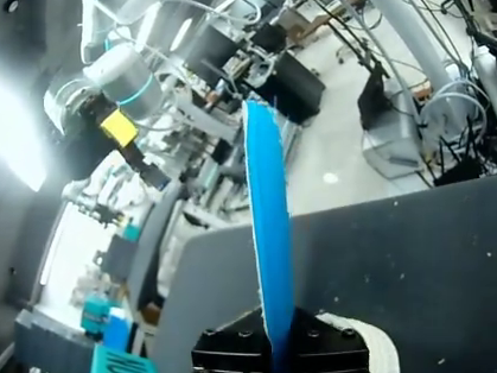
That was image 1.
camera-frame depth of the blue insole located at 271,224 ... 77 millimetres.
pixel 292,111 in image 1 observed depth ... 2108 millimetres.
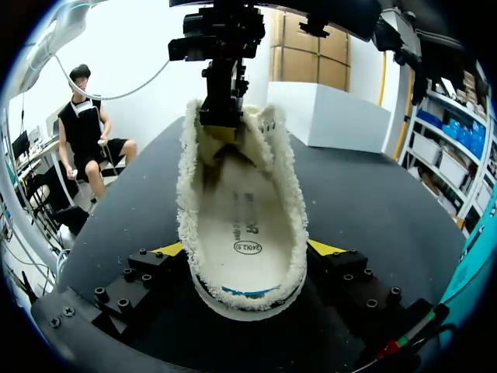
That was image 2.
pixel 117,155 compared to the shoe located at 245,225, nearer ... The shoe located at 245,225.
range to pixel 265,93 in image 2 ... 1296 millimetres.
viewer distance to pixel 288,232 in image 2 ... 99 millimetres.
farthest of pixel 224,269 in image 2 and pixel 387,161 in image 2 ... Pixel 387,161 in image 2.
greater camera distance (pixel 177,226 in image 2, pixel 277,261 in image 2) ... Pixel 177,226 in image 2.
